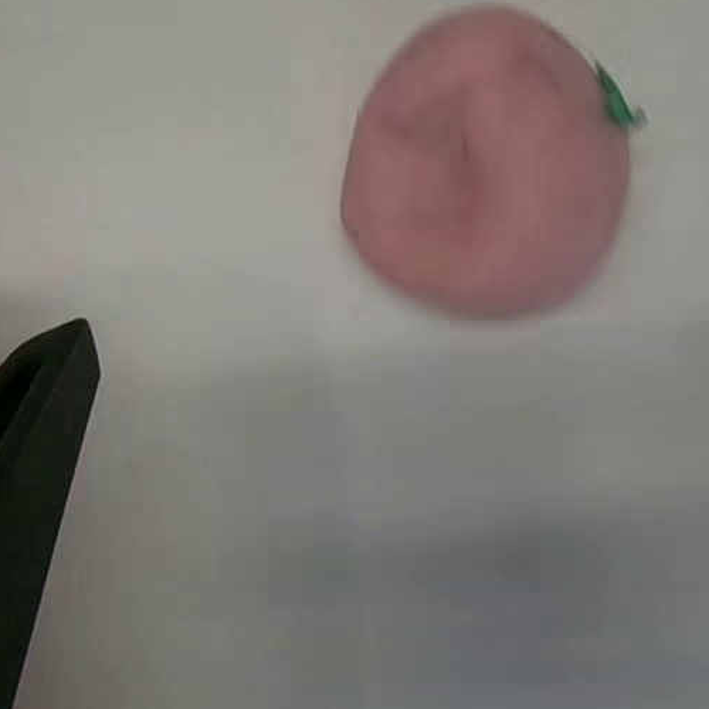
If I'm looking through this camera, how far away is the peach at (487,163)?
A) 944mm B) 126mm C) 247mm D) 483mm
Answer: C
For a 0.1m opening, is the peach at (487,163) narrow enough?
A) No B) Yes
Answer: B
